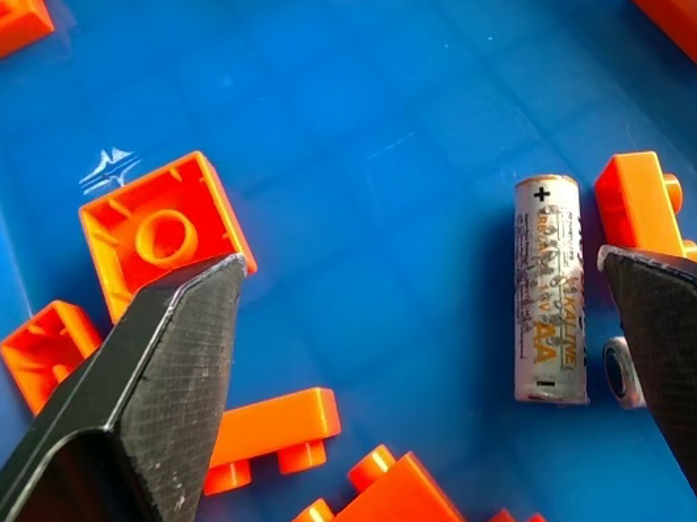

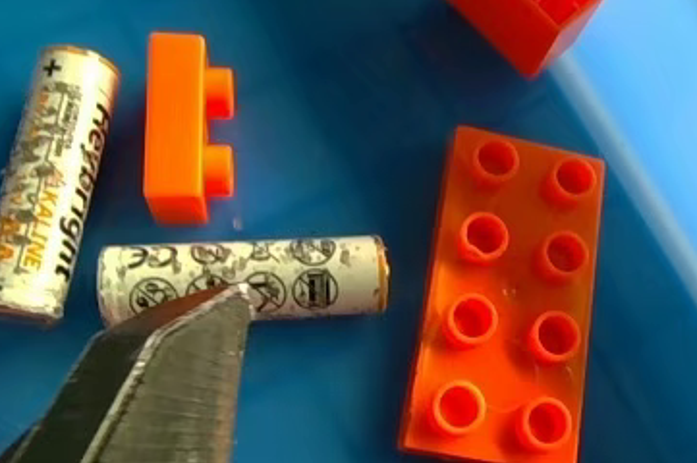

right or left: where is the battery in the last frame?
Left.

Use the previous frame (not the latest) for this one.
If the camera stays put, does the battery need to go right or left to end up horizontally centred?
Left.

